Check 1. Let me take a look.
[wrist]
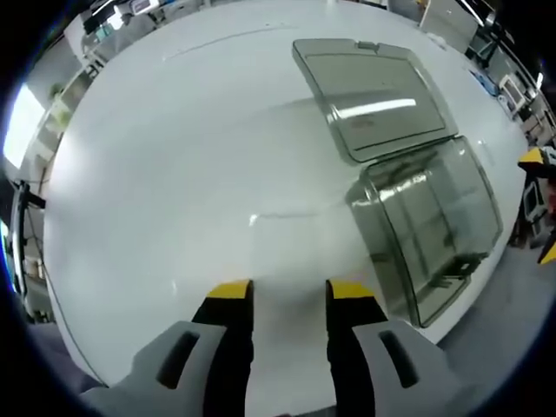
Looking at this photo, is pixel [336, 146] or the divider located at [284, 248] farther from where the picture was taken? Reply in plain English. That's pixel [336, 146].
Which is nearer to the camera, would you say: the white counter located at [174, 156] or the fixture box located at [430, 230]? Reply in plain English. Looks like the fixture box.
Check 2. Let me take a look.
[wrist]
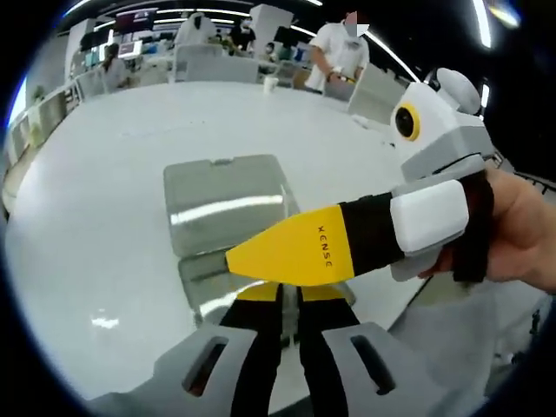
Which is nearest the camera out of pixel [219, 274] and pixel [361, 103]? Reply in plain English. Pixel [219, 274] sits closer.
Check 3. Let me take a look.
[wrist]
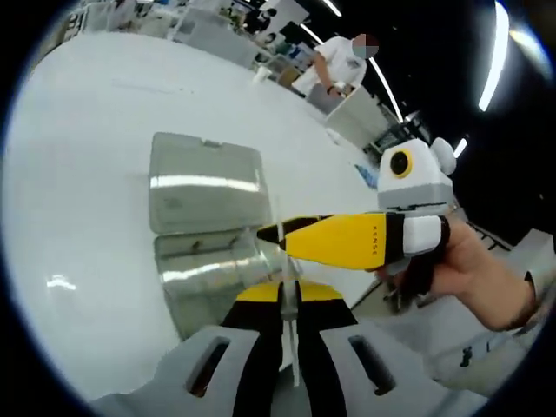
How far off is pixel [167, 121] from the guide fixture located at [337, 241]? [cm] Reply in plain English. It comes to 36.8 centimetres.
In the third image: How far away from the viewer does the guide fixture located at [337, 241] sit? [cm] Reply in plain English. Close to 7.6 centimetres.
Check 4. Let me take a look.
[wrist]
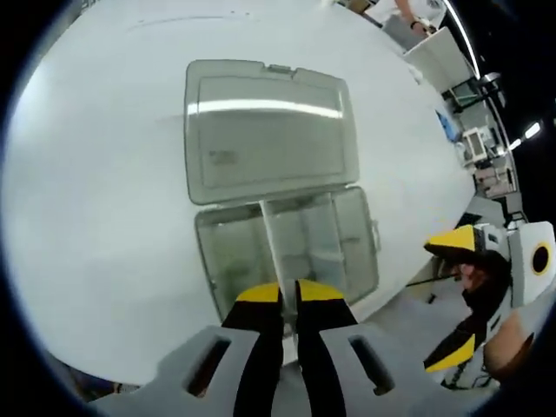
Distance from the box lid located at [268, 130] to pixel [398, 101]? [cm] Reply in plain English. They're about 45.3 centimetres apart.
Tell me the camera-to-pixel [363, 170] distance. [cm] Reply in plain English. About 25.6 centimetres.
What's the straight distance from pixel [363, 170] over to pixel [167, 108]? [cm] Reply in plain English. Looks like 27.6 centimetres.
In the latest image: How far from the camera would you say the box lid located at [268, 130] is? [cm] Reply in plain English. Roughly 14.9 centimetres.
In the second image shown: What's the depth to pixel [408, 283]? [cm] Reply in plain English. 26.7 centimetres or so.
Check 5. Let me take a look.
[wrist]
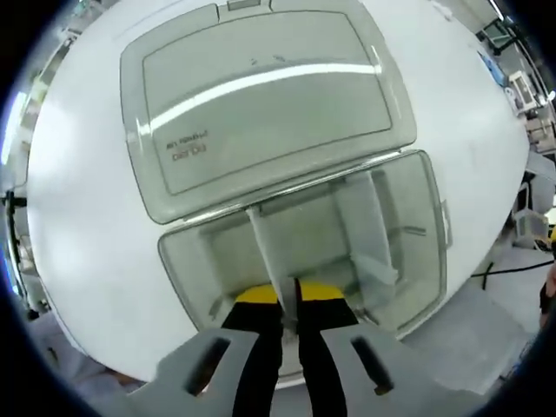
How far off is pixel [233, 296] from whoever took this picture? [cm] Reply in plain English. Pixel [233, 296] sits about 12.3 centimetres away.
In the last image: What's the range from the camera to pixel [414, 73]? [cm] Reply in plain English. Approximately 14.3 centimetres.
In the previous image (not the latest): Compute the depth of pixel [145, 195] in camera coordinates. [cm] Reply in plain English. It's 14.0 centimetres away.
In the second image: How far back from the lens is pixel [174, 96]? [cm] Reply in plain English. I'd say 55.4 centimetres.
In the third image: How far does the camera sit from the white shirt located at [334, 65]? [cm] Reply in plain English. It's roughly 109.7 centimetres from the lens.
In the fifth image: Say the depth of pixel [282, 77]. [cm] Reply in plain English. Somewhere near 8.2 centimetres.
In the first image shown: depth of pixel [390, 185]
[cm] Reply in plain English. Pixel [390, 185] sits about 15.0 centimetres away.
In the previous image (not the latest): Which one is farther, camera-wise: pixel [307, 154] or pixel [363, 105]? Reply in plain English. Pixel [363, 105] is deeper.
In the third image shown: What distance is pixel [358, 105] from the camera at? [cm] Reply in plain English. 103.2 centimetres or so.
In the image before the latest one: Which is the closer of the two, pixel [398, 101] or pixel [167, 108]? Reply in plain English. I'd say pixel [167, 108].
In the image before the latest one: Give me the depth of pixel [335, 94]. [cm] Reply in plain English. Around 17.1 centimetres.
